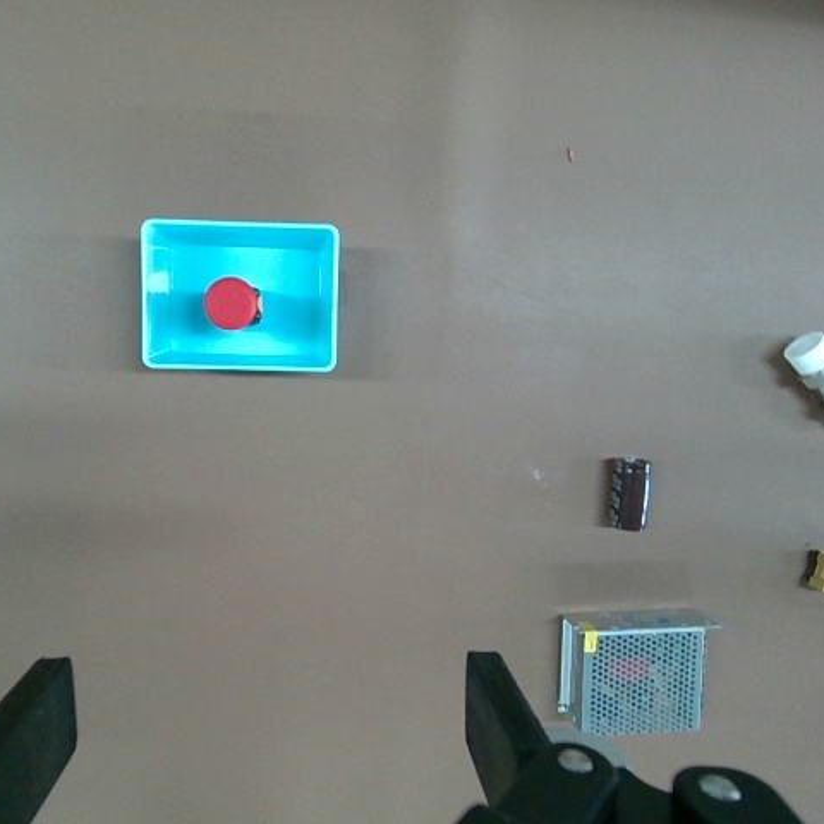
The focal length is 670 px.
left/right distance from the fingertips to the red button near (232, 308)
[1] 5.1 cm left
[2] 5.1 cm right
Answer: 1
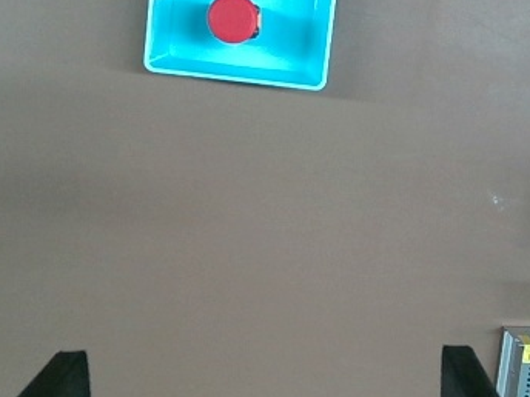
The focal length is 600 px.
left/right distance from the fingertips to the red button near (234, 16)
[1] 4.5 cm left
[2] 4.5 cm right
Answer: 1
